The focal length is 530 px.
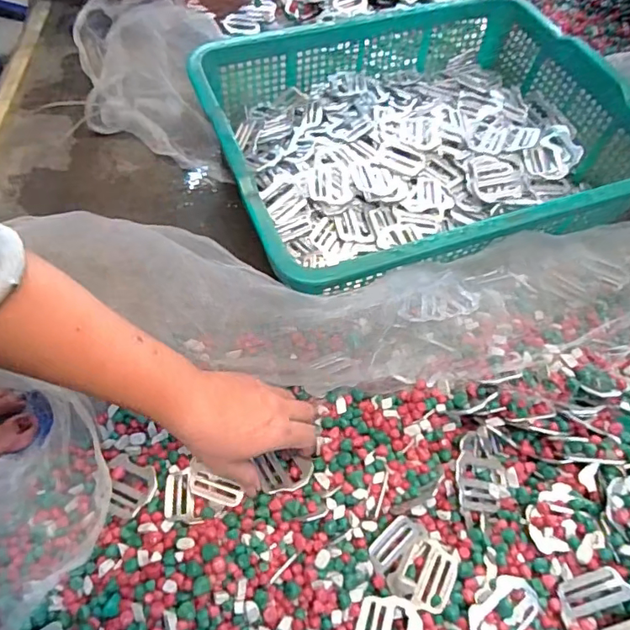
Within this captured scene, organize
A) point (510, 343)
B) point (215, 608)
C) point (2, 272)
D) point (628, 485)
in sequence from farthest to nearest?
point (510, 343), point (628, 485), point (215, 608), point (2, 272)

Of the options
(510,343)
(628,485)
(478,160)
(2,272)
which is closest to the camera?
(2,272)

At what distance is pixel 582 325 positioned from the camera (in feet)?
1.785

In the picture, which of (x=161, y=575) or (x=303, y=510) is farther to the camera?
(x=303, y=510)

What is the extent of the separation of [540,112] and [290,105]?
348 millimetres

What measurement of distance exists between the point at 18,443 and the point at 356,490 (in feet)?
0.997

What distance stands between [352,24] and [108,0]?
412mm

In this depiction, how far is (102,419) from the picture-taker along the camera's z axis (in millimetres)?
499

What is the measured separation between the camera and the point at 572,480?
460mm

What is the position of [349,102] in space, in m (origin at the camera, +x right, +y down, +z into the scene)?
(0.044, -0.275, 0.695)

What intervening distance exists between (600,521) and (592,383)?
12.0 centimetres

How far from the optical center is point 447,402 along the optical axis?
481mm

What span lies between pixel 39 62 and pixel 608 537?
962 millimetres

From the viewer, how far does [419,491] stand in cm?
44.8

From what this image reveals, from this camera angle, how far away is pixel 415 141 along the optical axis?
649 mm

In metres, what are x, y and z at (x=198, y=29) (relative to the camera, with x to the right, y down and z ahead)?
(-0.169, -0.410, 0.766)

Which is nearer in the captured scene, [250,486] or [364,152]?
[250,486]

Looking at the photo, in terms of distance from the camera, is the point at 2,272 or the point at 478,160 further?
the point at 478,160

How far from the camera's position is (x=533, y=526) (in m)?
0.438

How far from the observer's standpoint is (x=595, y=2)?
99.9 cm

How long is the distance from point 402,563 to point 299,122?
0.527m

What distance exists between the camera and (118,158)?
711 millimetres

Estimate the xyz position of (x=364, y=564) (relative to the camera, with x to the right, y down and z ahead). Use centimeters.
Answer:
(4.1, 20.9, 43.3)
